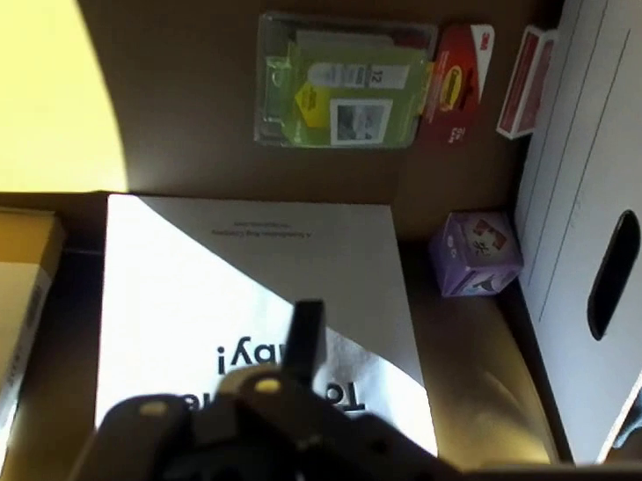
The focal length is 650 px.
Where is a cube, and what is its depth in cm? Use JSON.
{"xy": [477, 254], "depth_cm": 55.6}
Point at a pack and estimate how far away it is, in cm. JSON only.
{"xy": [348, 90], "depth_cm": 45.8}
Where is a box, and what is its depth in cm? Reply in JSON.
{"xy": [581, 163], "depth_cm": 42.1}
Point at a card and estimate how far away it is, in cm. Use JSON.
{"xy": [456, 90], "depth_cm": 48.6}
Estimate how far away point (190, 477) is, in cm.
11.0
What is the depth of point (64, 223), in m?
0.515
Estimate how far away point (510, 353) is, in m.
0.566
